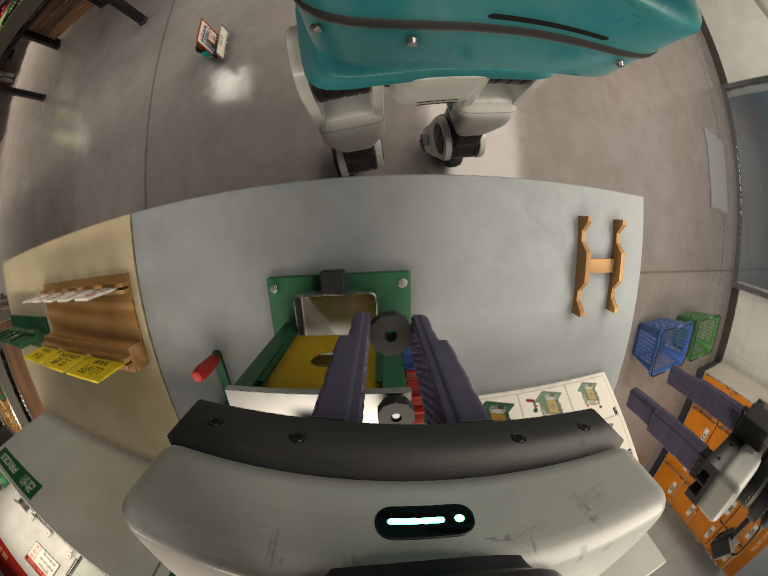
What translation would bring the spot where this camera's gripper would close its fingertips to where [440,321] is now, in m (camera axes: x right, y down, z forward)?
(0.077, 0.019, 0.207)

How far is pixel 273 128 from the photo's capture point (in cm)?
103.4

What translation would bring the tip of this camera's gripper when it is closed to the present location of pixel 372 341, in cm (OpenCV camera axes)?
(-1.2, 0.7, -1.3)

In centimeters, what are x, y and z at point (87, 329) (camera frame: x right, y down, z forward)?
(-67.0, 9.4, 40.5)

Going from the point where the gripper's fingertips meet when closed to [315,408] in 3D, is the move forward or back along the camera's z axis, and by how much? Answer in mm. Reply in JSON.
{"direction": "back", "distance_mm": 113}

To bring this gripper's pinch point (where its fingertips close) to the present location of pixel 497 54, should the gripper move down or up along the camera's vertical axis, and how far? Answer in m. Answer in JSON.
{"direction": "up", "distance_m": 0.176}

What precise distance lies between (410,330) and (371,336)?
1.04 inches

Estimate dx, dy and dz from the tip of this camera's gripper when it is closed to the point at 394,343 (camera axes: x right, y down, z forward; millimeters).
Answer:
(3, 8, -12)

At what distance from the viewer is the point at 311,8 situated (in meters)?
0.095

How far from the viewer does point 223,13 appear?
2.784ft

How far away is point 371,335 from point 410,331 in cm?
2.6

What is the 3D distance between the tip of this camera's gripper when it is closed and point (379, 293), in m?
0.185

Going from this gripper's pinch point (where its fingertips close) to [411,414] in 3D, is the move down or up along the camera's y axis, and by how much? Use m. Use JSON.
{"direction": "down", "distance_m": 0.068}

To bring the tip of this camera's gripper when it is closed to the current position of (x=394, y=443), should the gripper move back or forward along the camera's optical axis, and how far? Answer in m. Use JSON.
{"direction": "back", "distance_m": 0.141}

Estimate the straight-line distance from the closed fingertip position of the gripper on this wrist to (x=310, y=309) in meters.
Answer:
0.213

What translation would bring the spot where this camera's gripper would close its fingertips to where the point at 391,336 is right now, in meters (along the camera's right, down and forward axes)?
(0.001, 0.005, -0.004)

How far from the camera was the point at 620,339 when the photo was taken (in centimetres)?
43.2

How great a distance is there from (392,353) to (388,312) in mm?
28

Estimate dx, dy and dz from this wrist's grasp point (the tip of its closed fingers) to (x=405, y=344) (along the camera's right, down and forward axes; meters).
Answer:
(0.010, 0.009, -0.012)

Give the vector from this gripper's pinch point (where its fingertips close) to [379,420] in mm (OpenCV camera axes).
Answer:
(-8, 74, 4)
